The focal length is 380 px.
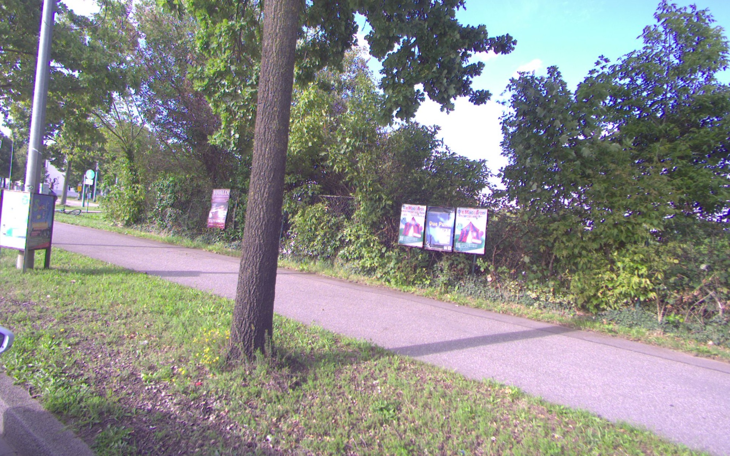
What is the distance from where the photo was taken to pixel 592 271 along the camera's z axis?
251 inches

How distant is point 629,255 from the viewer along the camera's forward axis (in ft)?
19.8

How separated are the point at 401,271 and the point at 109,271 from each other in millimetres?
5507

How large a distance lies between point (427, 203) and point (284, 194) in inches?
218

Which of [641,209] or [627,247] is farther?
[627,247]

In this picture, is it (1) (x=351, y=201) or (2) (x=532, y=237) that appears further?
(1) (x=351, y=201)

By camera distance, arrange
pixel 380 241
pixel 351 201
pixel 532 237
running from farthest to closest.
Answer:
pixel 351 201 → pixel 380 241 → pixel 532 237

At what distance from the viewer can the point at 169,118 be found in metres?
11.5

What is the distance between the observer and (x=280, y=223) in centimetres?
330

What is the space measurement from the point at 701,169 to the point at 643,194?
1.96 metres

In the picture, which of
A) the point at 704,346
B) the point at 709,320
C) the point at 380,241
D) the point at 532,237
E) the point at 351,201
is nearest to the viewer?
the point at 704,346

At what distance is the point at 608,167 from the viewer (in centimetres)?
732

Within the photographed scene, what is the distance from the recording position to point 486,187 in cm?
815

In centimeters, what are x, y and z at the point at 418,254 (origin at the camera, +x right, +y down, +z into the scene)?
(110, 34, 801)

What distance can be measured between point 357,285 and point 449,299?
6.34 feet

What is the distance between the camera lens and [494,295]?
23.3ft

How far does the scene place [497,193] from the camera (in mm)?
7602

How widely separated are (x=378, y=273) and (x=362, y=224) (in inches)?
55.4

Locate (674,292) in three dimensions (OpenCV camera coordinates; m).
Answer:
(4.84, 0.82, 5.90)

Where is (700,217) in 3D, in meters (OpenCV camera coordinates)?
(6.21, -0.37, 6.98)

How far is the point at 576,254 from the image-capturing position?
6593 millimetres

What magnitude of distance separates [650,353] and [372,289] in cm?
452

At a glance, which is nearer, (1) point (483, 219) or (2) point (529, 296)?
(2) point (529, 296)
